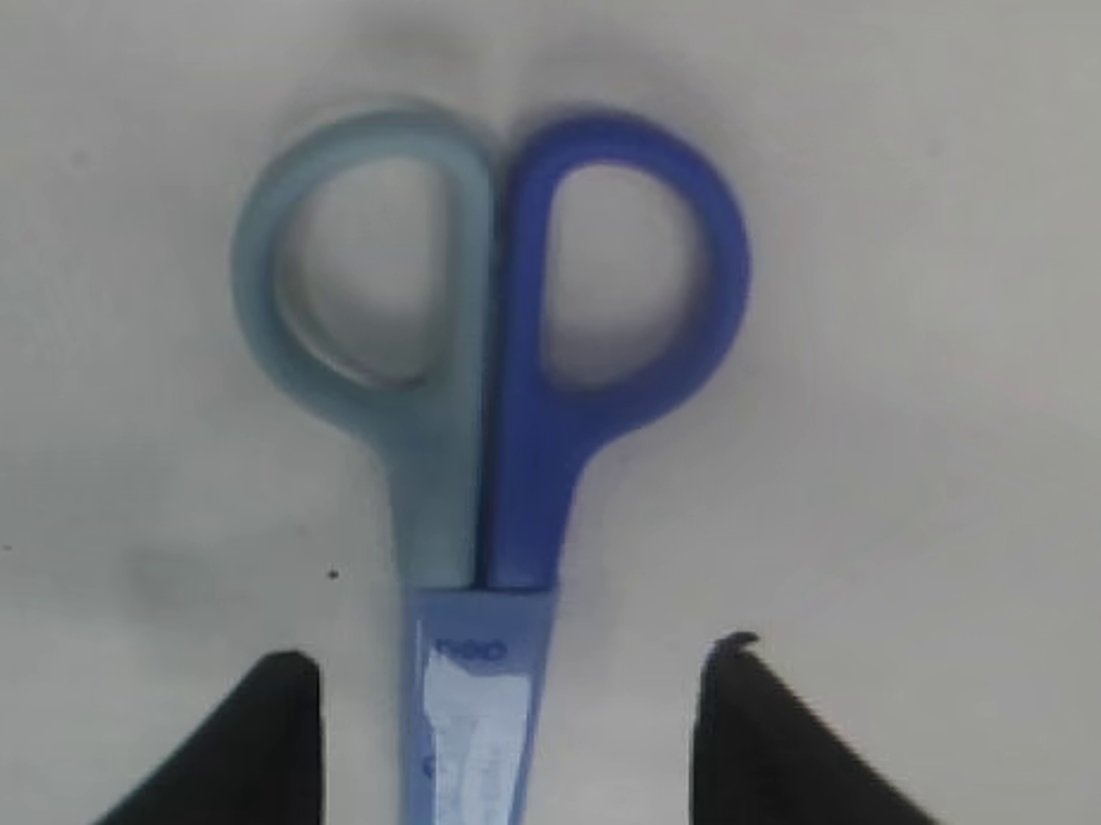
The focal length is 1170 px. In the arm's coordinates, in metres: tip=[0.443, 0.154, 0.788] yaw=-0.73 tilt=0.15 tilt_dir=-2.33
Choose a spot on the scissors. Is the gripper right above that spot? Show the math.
Scissors: pixel (484, 442)
Spot straight below the gripper: (511, 624)
Error right in the image ≈ -0.003 m
Error up in the image ≈ 0.023 m
Image right, in the arm's axes = (cos(yaw), sin(yaw)) = (cos(-0.73), sin(-0.73)) = (0.745, -0.667)
Image up, in the arm's axes = (-sin(yaw), cos(yaw)) = (0.667, 0.745)
Move = error right × image right + error up × image up = -0.003 × (0.745, -0.667) + 0.023 × (0.667, 0.745) = (0.013, 0.019) m
Goal = tip + move = (0.443, 0.154) + (0.013, 0.019) = (0.456, 0.173) m
Distance to move = √(0.013² + 0.019²) = 0.023 m
Lined up (within 0.02 m)? 0.023 ≥ 0.02, so no
